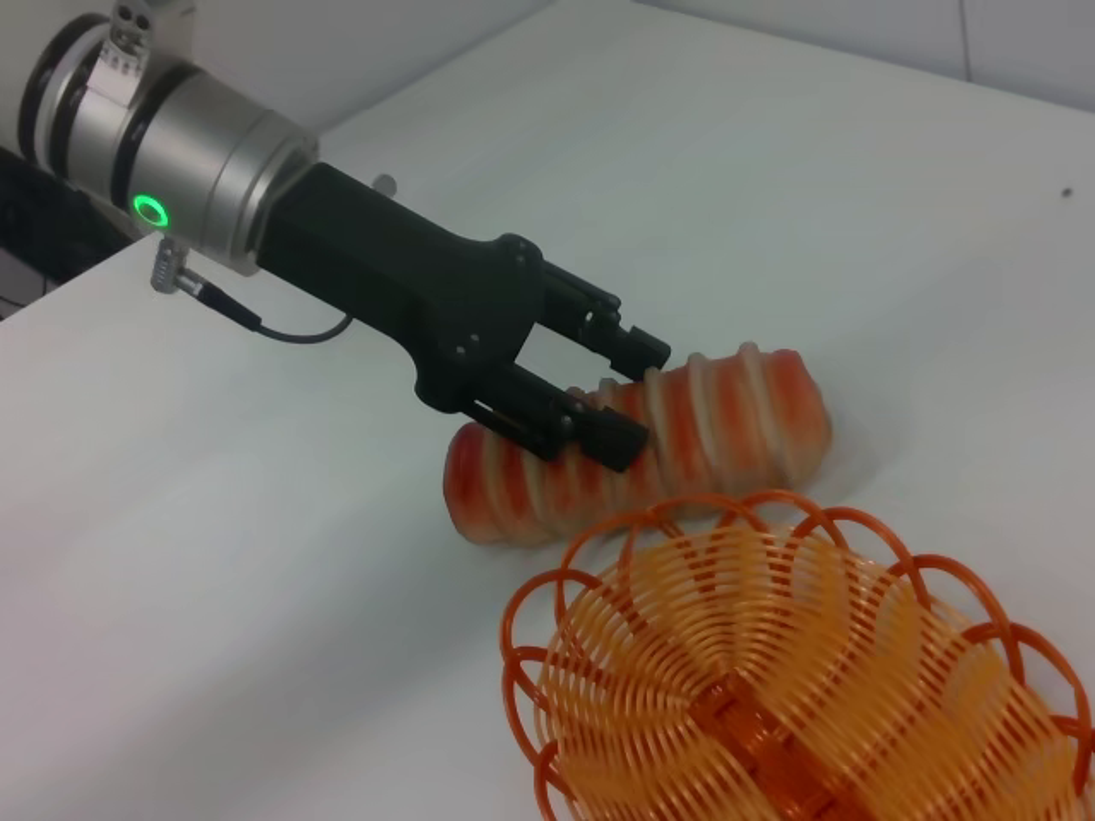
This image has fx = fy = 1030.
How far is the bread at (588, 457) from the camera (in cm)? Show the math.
Real span ≈ 14.9 cm
Opposite edges: (443, 491), (825, 404)
Span in pixels = √((825 − 443)² + (491 − 404)²) = 392 px
Depth = focal length × real span ÷ span in pixels = 1030 × 14.9 ÷ 392 = 39.2 cm
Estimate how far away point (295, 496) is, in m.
0.485
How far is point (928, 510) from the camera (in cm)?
35.0
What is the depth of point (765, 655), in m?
0.318
